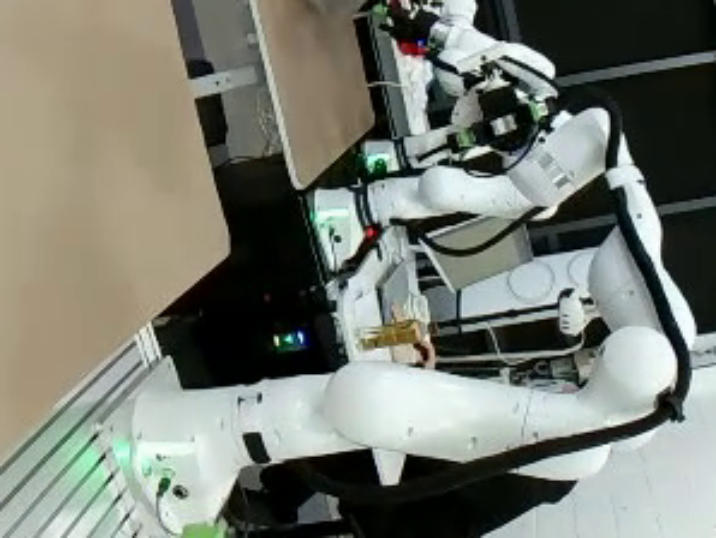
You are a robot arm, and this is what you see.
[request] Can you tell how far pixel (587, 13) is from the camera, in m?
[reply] Maybe 4.628 m.
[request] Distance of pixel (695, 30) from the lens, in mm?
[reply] Roughly 4553 mm from the viewpoint.
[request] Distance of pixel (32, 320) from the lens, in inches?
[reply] Estimated at 30.1 in.
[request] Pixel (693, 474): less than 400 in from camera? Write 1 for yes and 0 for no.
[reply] 1
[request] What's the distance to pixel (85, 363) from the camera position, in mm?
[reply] Maybe 843 mm.
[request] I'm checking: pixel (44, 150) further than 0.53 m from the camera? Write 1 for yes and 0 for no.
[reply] 1
